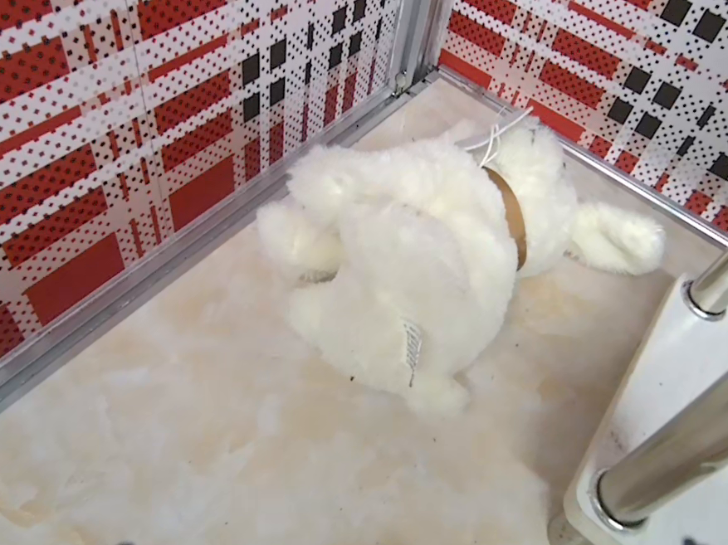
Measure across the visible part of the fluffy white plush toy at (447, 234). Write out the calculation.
Physical span ≈ 21.0 cm
Edge pixels: (304, 338), (561, 152)
Apparent span = √((561 - 304)² + (338 - 152)²) = 317 px
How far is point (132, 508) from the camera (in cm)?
29.8
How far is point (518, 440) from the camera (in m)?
0.364
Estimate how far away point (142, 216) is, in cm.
41.9
